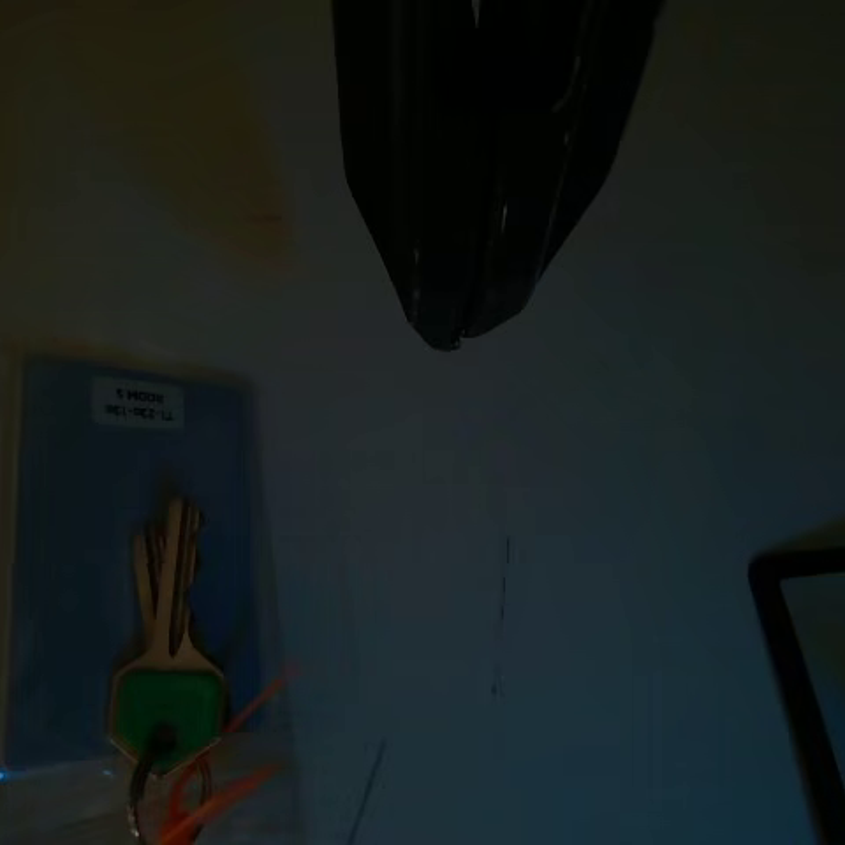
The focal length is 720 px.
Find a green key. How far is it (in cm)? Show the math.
Pixel: (173, 687)
Edge pixels: (160, 774), (187, 502)
Size in pixels = sqrt((187 - 160)**2 + (774 - 502)**2) = 273 px
Actual size ~ 5.5 cm
Depth = focal length * actual size / size in pixels = 720 * 5.5 / 273 = 14.5 cm
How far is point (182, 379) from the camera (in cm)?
17.1
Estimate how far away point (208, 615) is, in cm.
15.6
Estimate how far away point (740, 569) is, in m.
0.227
